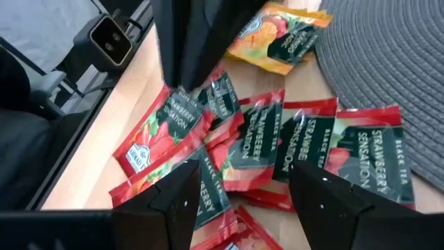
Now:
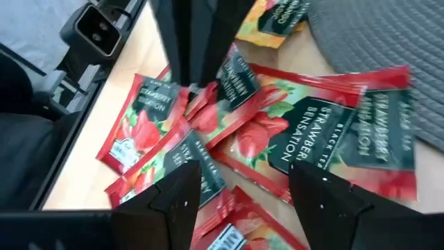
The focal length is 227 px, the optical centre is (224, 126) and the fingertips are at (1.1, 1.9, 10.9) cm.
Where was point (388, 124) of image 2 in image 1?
[384, 158]
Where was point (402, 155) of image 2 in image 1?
[400, 189]
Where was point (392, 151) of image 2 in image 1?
[390, 184]
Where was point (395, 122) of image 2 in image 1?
[390, 156]
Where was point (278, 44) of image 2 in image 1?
[286, 71]
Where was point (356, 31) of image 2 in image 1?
[360, 66]
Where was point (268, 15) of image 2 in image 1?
[279, 43]
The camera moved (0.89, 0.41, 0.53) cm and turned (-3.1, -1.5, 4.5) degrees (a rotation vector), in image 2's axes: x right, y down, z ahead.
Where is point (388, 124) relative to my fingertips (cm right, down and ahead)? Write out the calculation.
In image 1: (384, 158)
Lens distortion: small
Corrected for the turn = (384, 158) rotated by (3.1, 1.5, -4.5) degrees = (394, 133)
Parallax in y = 133 − 124 = 9 px, too small to triangulate
Depth ≈ 9.9 cm
Right of the camera = (x − centre x) × depth / focal length = (388 − 224) × 9.9 / 227 = 7.2 cm
Down from the camera = (y − centre y) × depth / focal length = (124 − 126) × 9.9 / 227 = -0.1 cm
Offset = (right, down, depth) − fingertips = (7.2, -0.1, 9.9) − (1.1, 1.9, 10.9) = (6.1, -2.0, -1.0) cm
Between the fingers? no
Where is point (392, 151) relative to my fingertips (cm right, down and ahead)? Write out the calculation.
In image 1: (390, 184)
Lens distortion: small
Corrected for the turn = (390, 184) rotated by (3.1, 1.5, -4.5) degrees = (401, 159)
Parallax in x = 401 − 392 = 9 px, too small to triangulate
Depth ≈ 9.3 cm
Right of the camera = (x − centre x) × depth / focal length = (392 − 224) × 9.3 / 227 = 6.9 cm
Down from the camera = (y − centre y) × depth / focal length = (151 − 126) × 9.3 / 227 = 1.0 cm
Offset = (right, down, depth) − fingertips = (6.9, 1.0, 9.3) − (1.1, 1.9, 10.9) = (5.8, -0.9, -1.6) cm
Between the fingers? no
